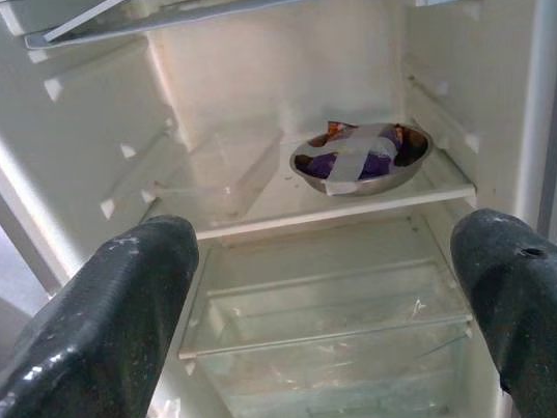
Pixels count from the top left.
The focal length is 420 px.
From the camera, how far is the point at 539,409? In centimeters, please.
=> 6.7
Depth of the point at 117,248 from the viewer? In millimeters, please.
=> 75
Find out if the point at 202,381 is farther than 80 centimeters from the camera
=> No.
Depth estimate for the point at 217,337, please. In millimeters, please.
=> 633
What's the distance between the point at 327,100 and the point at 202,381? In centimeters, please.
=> 43.2
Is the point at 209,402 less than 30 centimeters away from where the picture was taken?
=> No.
